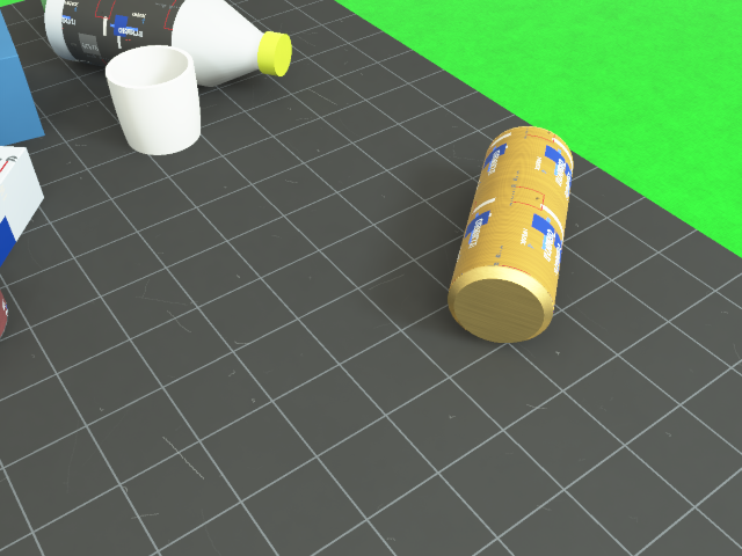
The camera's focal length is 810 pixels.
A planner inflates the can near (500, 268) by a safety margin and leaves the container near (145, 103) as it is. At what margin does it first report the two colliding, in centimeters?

19.9 cm.

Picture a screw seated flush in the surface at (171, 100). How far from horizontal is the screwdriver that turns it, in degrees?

1 deg.

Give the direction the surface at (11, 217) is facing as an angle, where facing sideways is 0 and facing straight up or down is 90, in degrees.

0 deg.

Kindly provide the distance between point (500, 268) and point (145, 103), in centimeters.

26.7 cm.

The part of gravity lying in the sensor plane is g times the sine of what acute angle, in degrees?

46 deg.

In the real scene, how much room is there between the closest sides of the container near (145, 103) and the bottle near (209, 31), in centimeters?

1.7 cm.

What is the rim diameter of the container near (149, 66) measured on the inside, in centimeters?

5.1 cm.

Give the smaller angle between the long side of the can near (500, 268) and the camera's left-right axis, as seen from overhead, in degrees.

75 deg.

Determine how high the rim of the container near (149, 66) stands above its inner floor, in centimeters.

5.0 cm.

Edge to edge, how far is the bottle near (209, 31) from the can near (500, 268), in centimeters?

17.5 cm.

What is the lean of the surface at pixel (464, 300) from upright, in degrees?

0 deg.

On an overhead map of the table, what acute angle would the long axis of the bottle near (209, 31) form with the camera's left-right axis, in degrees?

20 deg.

